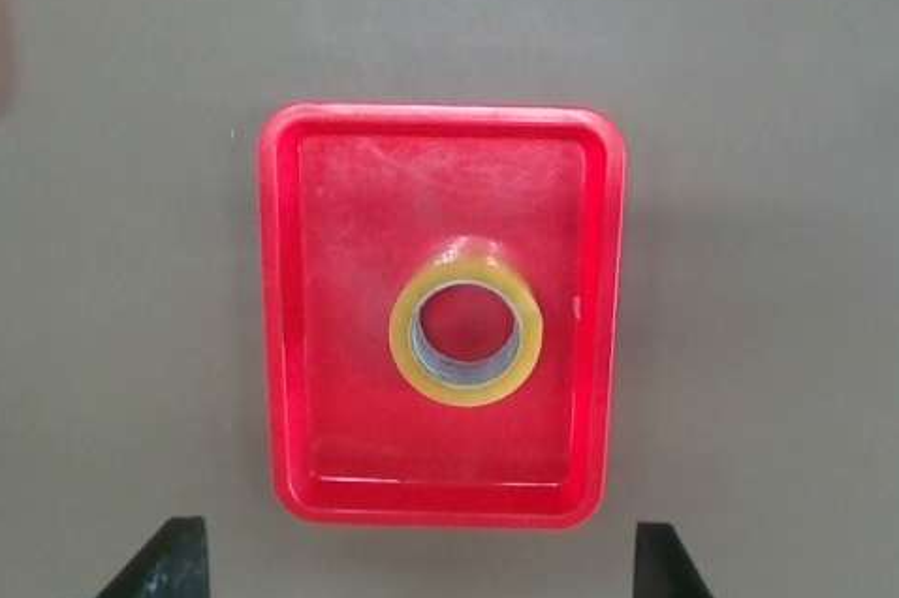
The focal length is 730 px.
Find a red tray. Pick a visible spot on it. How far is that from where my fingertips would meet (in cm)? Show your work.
Where the fingertips would meet: pixel (428, 540), depth ≈ 16.4 cm
Red tray: pixel (373, 192), depth ≈ 56.1 cm
Ahead = object depth − fingertip depth = 56.1 − 16.4 = 39.7 cm
Right of the fingertips ≈ -6.9 cm
Down from the fingertips ≈ -12.3 cm
Distance = √(ahead² + right² + down²) = √(39.7² + (-6.9)² + (-12.3)²) = 42.1 cm
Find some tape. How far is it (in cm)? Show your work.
Pixel: (448, 380)
Edge pixels: (466, 252), (466, 407)
Size in pixels = 407 − 252 = 155 px
Real size ≈ 11.6 cm
Depth = focal length × real size ÷ size in pixels = 730 × 11.6 ÷ 155 = 54.6 cm
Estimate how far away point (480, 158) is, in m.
0.55
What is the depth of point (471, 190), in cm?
55.9
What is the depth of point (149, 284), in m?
0.58
